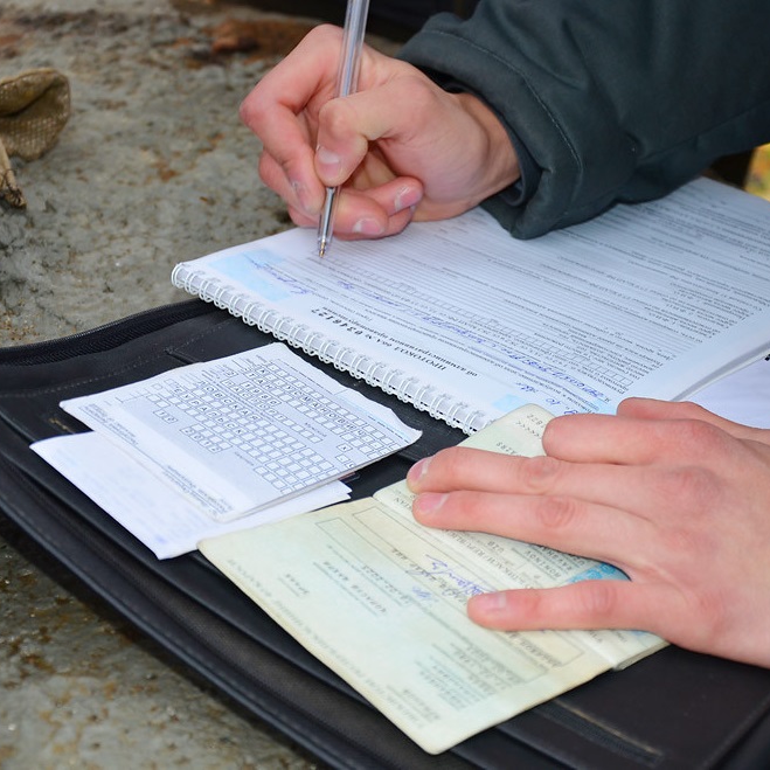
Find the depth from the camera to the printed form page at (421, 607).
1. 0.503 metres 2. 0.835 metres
1.
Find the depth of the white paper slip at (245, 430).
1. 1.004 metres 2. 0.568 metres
2.
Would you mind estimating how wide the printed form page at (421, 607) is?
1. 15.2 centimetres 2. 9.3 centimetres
2.
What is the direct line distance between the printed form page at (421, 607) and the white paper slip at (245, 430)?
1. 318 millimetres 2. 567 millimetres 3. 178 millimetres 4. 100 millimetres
4.
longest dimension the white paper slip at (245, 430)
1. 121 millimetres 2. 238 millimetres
1.
